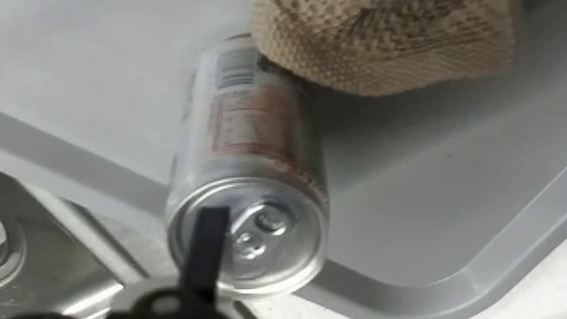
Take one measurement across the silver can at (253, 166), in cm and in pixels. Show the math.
Physical span ≈ 5.2 cm
Opposite edges: (174, 159), (325, 174)
Apparent span = √((325 − 174)² + (174 − 159)²) = 152 px
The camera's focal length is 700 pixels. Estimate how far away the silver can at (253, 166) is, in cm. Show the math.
Depth = focal length × physical span ÷ apparent span = 700 × 5.2 ÷ 152 = 23.9 cm
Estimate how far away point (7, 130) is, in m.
0.318
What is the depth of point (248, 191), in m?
0.222
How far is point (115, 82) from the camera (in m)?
0.313
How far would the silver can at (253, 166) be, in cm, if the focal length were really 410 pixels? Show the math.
Depth = focal length × physical span ÷ apparent span = 410 × 5.2 ÷ 152 = 14.0 cm
